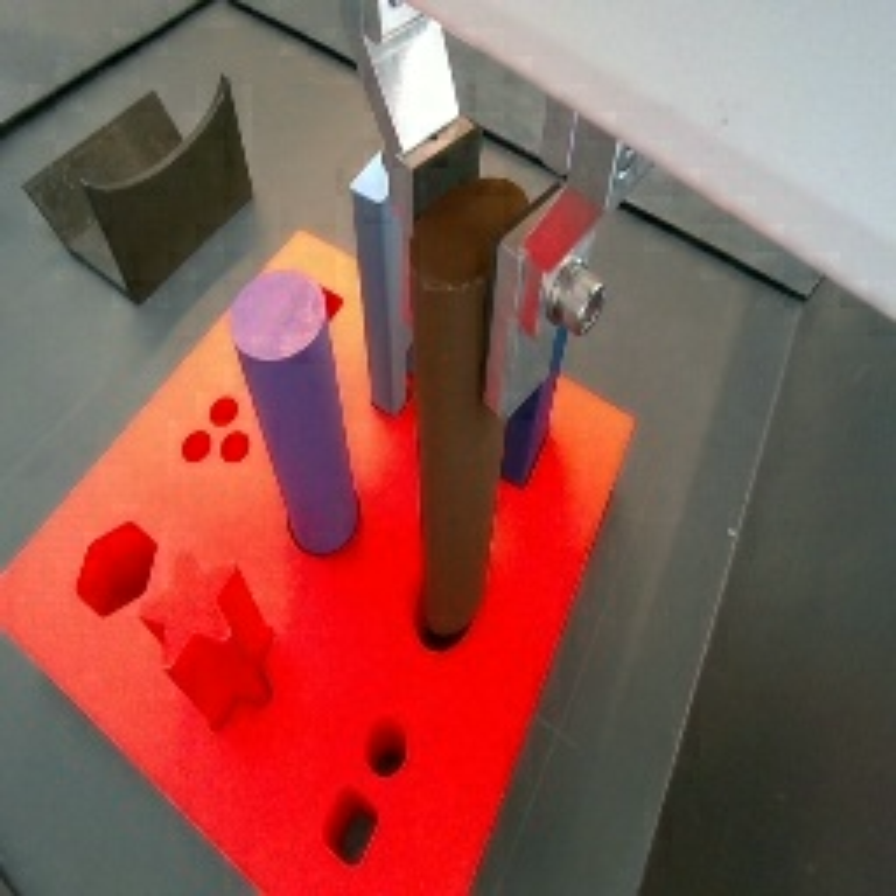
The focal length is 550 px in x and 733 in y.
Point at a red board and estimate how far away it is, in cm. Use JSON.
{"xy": [376, 726], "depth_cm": 22.5}
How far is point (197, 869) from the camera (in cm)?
24.0
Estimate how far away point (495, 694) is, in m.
0.229
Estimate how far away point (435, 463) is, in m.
0.160
